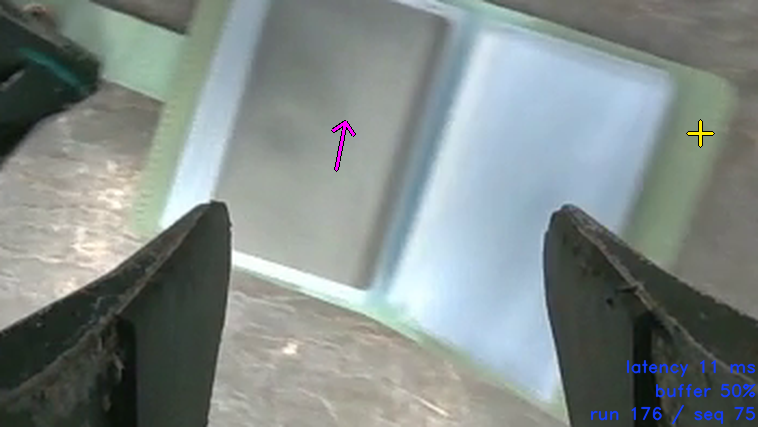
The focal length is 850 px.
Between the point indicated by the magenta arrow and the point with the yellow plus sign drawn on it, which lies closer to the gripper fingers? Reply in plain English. The point indicated by the magenta arrow is the closer one.
